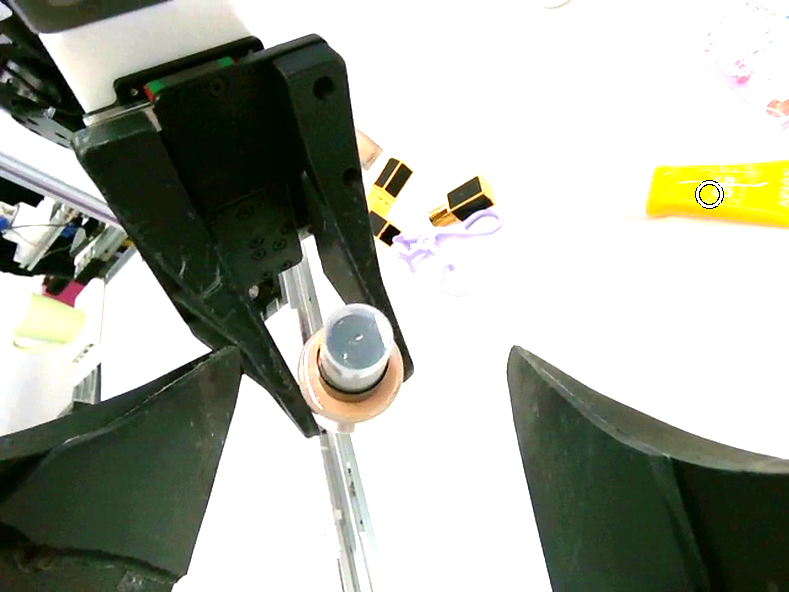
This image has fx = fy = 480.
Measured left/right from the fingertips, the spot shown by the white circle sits 20.2 cm right.
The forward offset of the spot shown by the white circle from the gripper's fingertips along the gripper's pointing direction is 16.1 cm.
